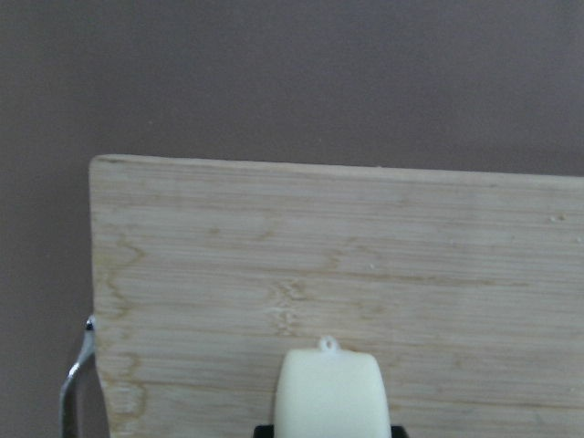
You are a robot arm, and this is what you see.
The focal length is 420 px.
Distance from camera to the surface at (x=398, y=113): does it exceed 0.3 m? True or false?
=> false
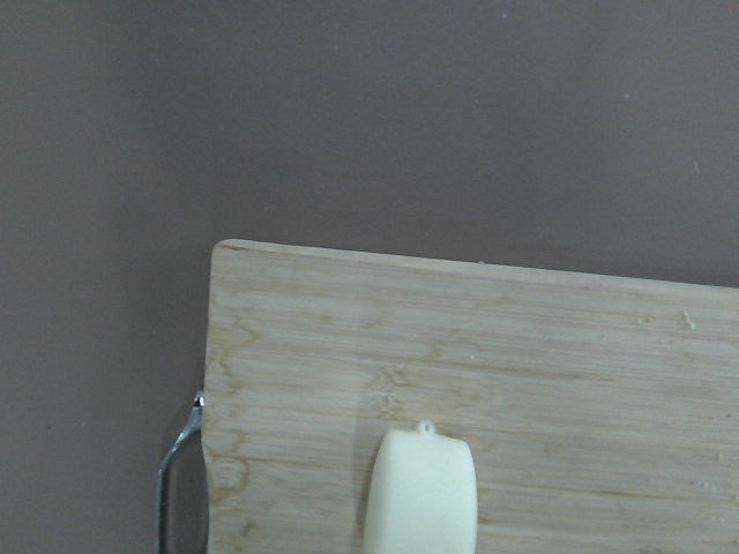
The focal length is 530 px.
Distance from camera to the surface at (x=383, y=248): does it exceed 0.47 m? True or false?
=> false
